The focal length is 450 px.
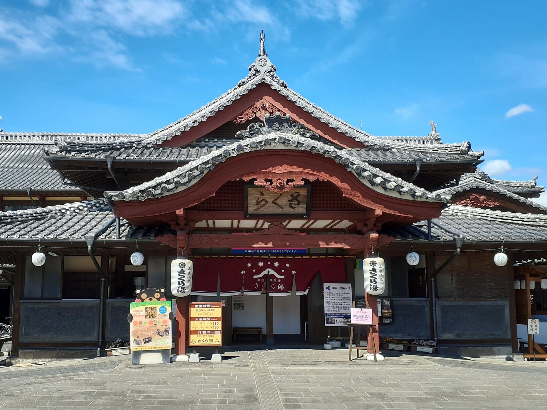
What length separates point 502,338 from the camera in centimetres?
1497

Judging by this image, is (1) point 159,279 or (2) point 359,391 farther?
(1) point 159,279

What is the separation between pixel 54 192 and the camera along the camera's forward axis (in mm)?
21598

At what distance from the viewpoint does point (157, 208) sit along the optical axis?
11.0 metres

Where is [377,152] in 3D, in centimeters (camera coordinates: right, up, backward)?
(346, 175, -1535)

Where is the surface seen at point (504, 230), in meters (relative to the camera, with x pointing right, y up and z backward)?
(7.33, -0.83, -14.78)

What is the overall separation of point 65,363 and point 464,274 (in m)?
12.8

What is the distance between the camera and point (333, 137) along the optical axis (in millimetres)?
15140

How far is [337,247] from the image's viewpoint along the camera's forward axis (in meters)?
12.6

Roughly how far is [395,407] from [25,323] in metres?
11.3

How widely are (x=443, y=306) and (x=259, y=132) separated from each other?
831 centimetres

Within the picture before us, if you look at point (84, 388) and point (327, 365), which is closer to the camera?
point (84, 388)

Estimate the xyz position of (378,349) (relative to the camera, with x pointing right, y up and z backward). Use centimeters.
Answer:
(277, -384, -1213)

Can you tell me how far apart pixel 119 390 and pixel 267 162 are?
19.7 ft

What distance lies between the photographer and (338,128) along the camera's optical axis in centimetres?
1493

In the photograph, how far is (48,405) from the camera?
8.10 m

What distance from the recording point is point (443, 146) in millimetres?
15907

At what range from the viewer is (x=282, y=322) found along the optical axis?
15891 mm

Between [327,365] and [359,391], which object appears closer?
[359,391]

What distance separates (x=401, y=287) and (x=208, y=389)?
8176 mm

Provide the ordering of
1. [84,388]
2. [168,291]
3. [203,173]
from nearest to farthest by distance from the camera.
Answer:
[84,388] < [203,173] < [168,291]

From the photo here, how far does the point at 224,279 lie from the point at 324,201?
4048 millimetres

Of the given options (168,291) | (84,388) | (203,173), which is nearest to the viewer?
(84,388)
